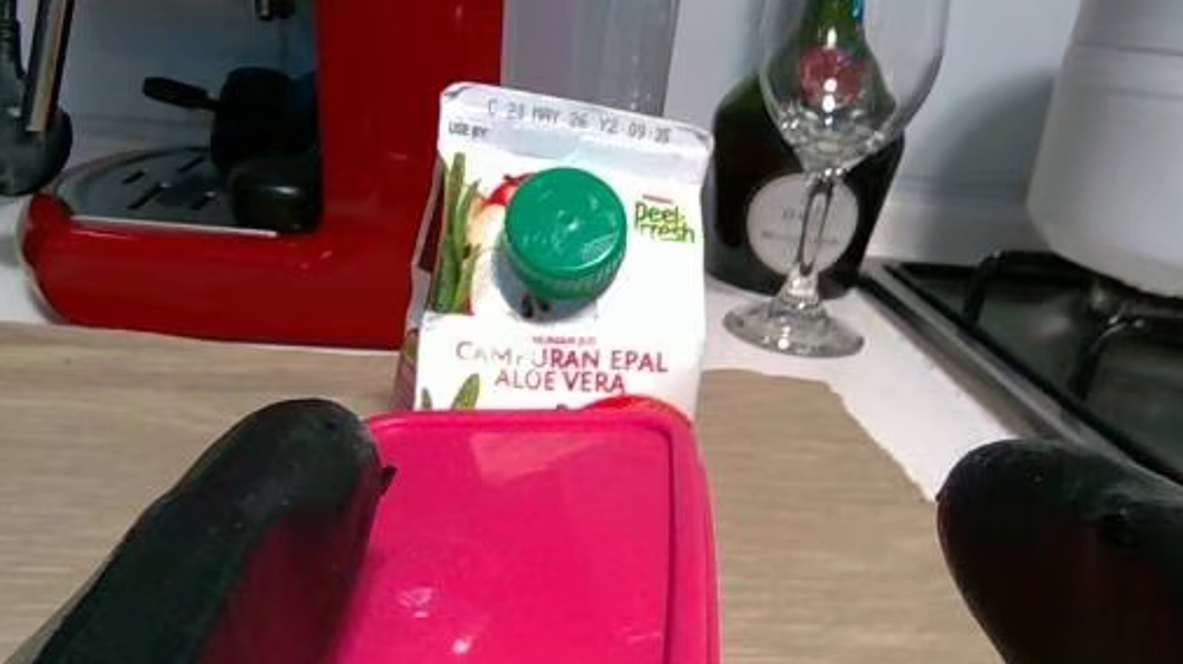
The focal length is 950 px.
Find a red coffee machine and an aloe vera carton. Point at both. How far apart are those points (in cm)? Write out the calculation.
Red coffee machine: at (291, 87), depth ≈ 51.1 cm
Aloe vera carton: at (555, 286), depth ≈ 21.4 cm
Offset in the image plane ≈ 20.8 cm
Depth offset = 51.1 - 21.4 = 29.7 cm
Total distance = sqrt(offset in the image plane^2 + depth offset^2) = sqrt(20.8^2 + 29.7^2) = 36.3 cm
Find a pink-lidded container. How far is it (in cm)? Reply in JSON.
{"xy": [522, 648], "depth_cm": 10.5}
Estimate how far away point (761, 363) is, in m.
0.410
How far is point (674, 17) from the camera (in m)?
0.394
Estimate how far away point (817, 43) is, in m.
0.409
